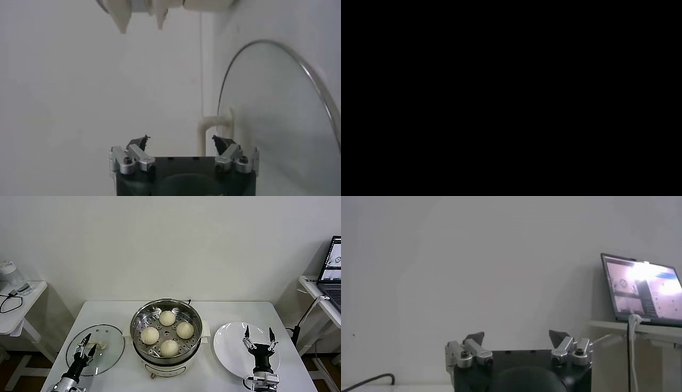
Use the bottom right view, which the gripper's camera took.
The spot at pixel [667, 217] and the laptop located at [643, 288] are 0.477 m apart.
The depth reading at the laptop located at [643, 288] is 0.661 m.
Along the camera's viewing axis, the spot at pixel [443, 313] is 0.542 m out.
